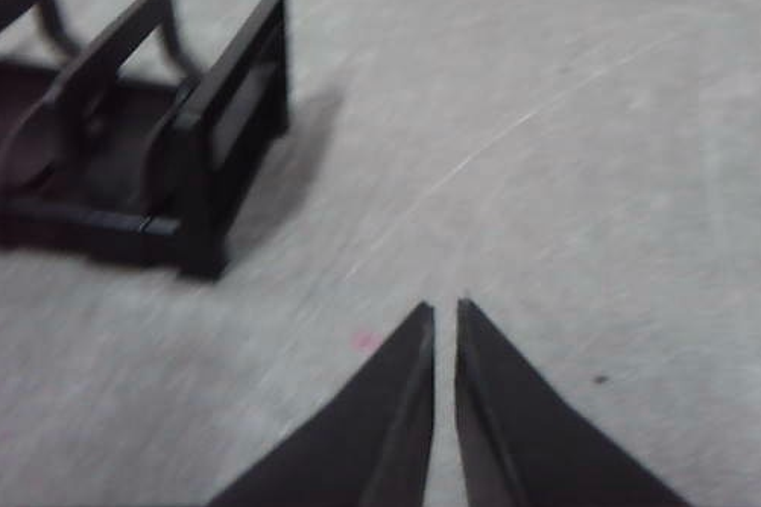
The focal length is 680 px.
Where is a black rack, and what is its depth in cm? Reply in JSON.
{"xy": [75, 155], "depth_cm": 24.8}
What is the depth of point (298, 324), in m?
0.26
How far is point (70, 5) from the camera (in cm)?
44.5
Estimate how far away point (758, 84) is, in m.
0.47
